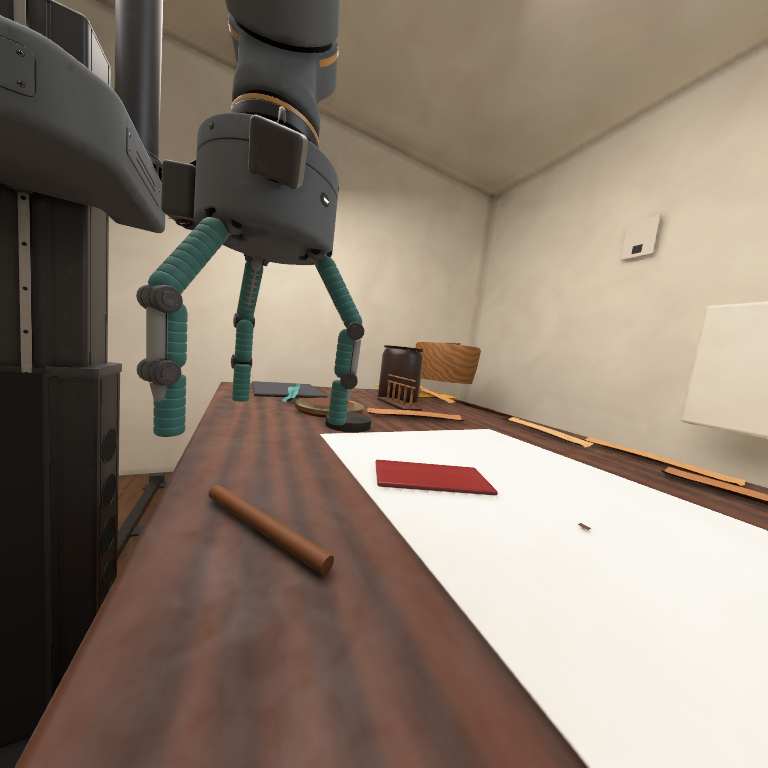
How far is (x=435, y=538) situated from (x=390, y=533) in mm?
48

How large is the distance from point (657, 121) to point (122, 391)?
11.866ft

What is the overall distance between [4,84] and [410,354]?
1.039m

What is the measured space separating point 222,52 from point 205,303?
4.774 ft

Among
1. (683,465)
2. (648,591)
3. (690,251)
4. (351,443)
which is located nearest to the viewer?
(648,591)

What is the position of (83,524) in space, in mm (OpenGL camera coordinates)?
(-490, -229, -455)

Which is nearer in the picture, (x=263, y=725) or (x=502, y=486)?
(x=263, y=725)

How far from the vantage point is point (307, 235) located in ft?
0.643

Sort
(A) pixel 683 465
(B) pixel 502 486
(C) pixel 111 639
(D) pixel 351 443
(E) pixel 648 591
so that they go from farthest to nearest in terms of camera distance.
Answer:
(A) pixel 683 465, (D) pixel 351 443, (B) pixel 502 486, (E) pixel 648 591, (C) pixel 111 639

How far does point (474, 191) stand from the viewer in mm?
2665

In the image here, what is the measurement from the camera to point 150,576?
217 millimetres

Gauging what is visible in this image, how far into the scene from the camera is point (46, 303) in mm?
405

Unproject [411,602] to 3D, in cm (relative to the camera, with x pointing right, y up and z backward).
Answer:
(2.2, -17.2, -22.0)

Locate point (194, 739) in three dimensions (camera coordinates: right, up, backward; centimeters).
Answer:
(-9.0, -16.8, -13.2)

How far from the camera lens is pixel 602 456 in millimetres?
699

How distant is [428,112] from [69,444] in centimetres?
254.9

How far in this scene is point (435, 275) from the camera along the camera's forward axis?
260.3 centimetres

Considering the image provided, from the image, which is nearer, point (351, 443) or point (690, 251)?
point (351, 443)

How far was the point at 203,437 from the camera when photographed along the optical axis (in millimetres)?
524

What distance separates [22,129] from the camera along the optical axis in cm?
25.3

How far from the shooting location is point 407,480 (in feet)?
1.354

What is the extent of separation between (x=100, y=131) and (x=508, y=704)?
580 millimetres

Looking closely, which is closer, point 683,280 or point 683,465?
point 683,465
